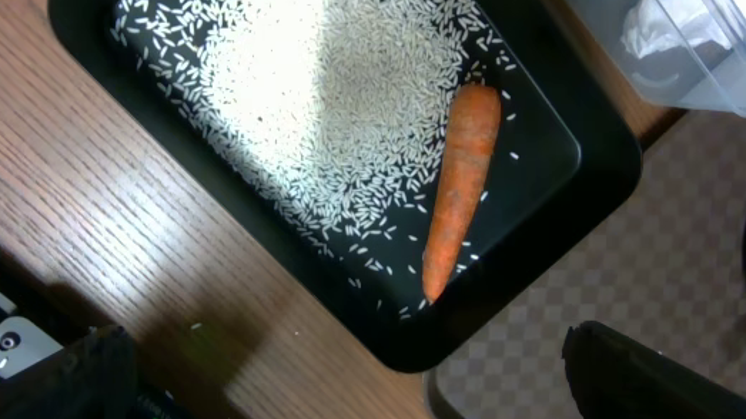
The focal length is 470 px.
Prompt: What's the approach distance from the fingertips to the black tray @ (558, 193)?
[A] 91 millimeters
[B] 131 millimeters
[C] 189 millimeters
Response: [C] 189 millimeters

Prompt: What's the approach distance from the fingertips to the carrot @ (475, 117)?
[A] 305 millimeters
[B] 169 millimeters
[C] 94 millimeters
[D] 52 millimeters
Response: [B] 169 millimeters

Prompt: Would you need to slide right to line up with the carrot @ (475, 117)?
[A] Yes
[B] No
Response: [A] Yes

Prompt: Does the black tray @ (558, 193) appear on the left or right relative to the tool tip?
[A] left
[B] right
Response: [B] right

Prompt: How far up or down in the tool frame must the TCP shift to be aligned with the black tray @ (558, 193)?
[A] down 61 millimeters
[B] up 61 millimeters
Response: [A] down 61 millimeters

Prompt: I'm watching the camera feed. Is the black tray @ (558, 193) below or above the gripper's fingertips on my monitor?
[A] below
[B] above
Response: [B] above

